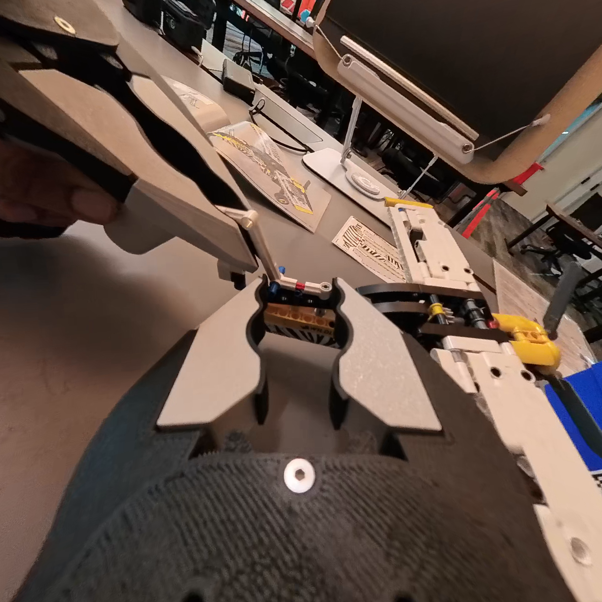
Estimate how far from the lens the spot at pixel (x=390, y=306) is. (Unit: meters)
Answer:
0.144 meters.
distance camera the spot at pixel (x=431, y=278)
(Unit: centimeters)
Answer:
16.8 centimeters.
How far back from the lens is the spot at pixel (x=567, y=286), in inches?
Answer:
6.5 inches.
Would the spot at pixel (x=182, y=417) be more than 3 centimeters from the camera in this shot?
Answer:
Yes.
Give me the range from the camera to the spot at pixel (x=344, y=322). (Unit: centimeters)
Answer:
10.1 centimeters.
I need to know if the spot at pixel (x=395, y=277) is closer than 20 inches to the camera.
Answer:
Yes.
